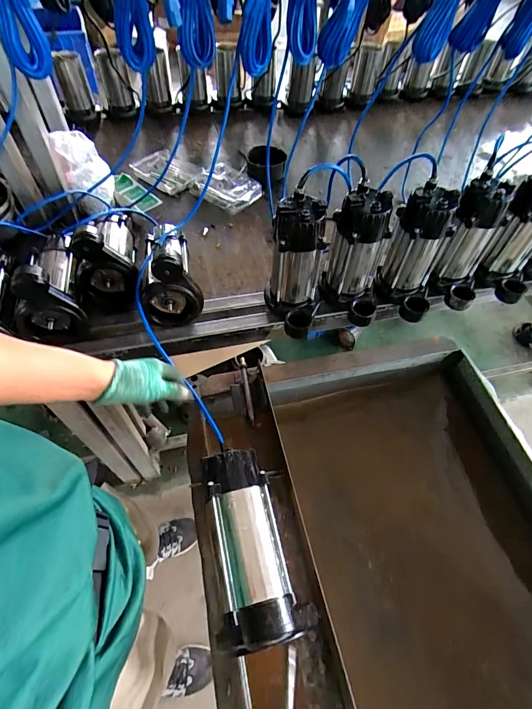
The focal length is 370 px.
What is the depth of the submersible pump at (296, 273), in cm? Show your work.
Edge pixels: (305, 194), (288, 335)
Real size ≈ 27.7 cm
Apparent size = √((305 - 288)² + (335 - 194)²) = 142 px
Depth = focal length · real size / apparent size = 370 · 27.7 / 142 = 72.2 cm
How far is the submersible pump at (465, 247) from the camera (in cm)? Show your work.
Edge pixels: (493, 169), (443, 298)
Real size ≈ 29.3 cm
Apparent size = √((493 - 443)² + (298 - 169)²) = 138 px
Depth = focal length · real size / apparent size = 370 · 29.3 / 138 = 78.6 cm
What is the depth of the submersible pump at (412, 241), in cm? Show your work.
Edge pixels: (435, 178), (399, 311)
Real size ≈ 28.6 cm
Apparent size = √((435 - 399)² + (311 - 178)²) = 138 px
Depth = focal length · real size / apparent size = 370 · 28.6 / 138 = 76.7 cm
